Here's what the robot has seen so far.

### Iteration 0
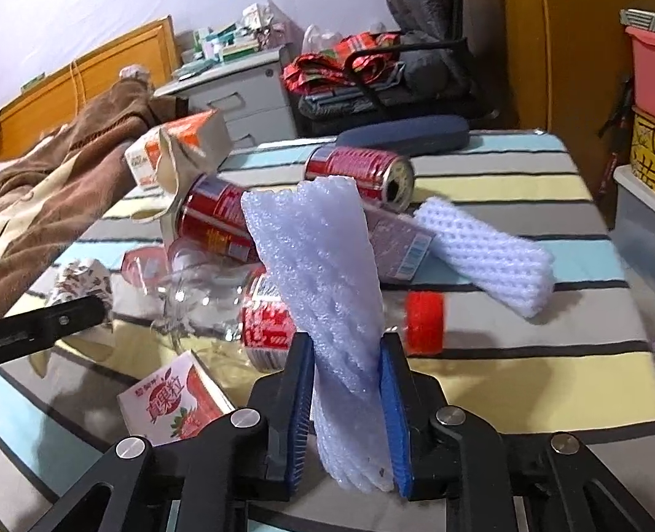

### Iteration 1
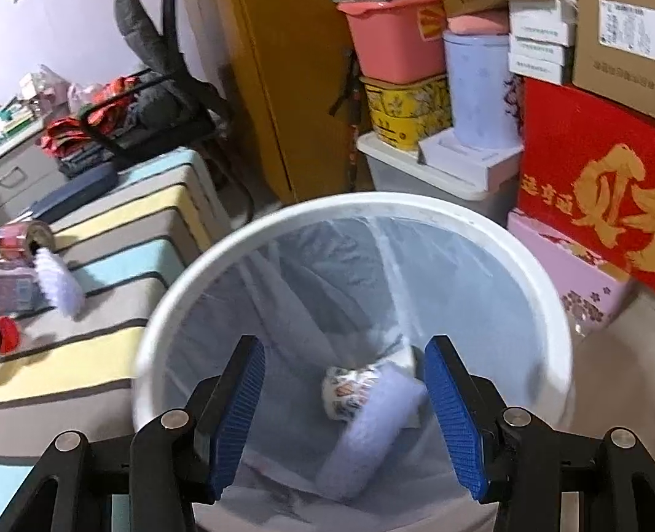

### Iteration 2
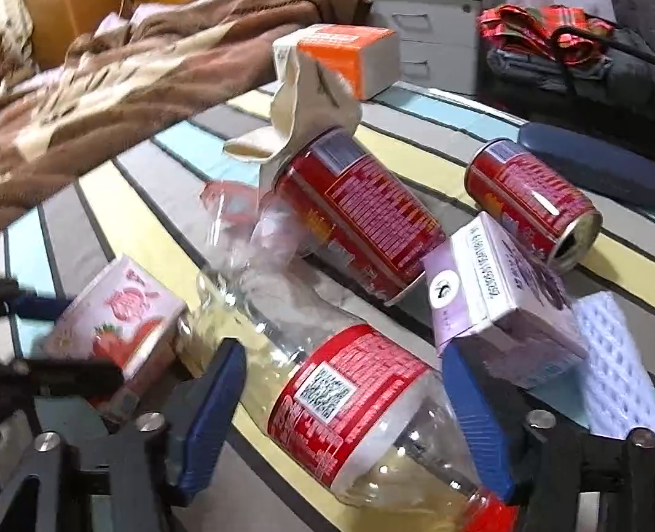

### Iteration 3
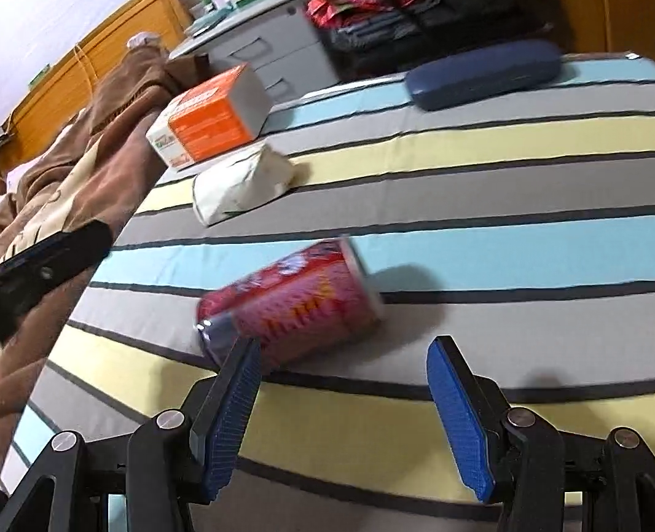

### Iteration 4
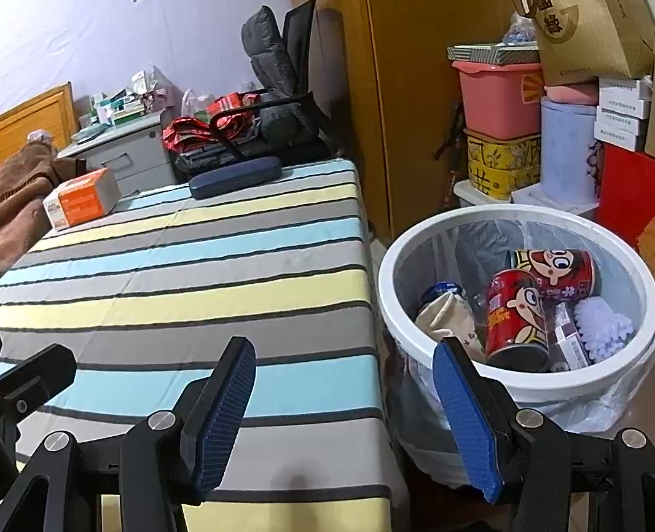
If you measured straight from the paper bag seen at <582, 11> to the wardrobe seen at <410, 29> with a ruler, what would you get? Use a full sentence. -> Going straight from the paper bag seen at <582, 11> to the wardrobe seen at <410, 29> covers 464 millimeters.
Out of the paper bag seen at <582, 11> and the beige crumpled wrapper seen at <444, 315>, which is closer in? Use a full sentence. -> Between the paper bag seen at <582, 11> and the beige crumpled wrapper seen at <444, 315>, the one more in the foreground is the beige crumpled wrapper.
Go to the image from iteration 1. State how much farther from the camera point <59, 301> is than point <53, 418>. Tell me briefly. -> Depth-wise, point <59, 301> exceeds point <53, 418> by 54 millimeters.
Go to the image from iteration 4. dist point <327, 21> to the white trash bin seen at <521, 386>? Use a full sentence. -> The 3D distance between point <327, 21> and the white trash bin seen at <521, 386> comes to 1184 millimeters.
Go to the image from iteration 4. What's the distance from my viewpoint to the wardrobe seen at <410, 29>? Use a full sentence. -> Measured from the camera, the wardrobe seen at <410, 29> is 828 millimeters away.
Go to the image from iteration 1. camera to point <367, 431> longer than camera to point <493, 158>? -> no
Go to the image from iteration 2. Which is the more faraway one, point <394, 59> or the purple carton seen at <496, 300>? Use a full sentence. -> Ranking point <394, 59> and the purple carton seen at <496, 300> by depth, the farther comes out as point <394, 59>.
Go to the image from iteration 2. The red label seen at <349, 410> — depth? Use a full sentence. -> The distance from the camera to the red label seen at <349, 410> is 105 millimeters.
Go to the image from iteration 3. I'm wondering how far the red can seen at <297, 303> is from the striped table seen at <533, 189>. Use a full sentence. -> The striped table seen at <533, 189> and the red can seen at <297, 303> are 153 millimeters apart.
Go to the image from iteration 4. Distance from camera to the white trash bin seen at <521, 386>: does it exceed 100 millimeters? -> yes
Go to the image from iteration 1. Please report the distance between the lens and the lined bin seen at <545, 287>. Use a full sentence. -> The estimated depth of the lined bin seen at <545, 287> from the camera is 174 millimeters.
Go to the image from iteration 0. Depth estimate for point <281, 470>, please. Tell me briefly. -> The distance from the camera to point <281, 470> is 64 millimeters.
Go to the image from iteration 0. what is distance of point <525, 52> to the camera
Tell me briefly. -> Measured from the camera, point <525, 52> is 681 millimeters away.
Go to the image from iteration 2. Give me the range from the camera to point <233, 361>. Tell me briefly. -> In camera coordinates, point <233, 361> has a depth of 105 millimeters.
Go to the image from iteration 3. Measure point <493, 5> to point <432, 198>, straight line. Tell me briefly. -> The distance from point <493, 5> to point <432, 198> is 670 millimeters.
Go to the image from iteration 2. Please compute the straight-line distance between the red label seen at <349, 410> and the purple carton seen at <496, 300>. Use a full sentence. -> The distance of the red label seen at <349, 410> from the purple carton seen at <496, 300> is about 60 millimeters.
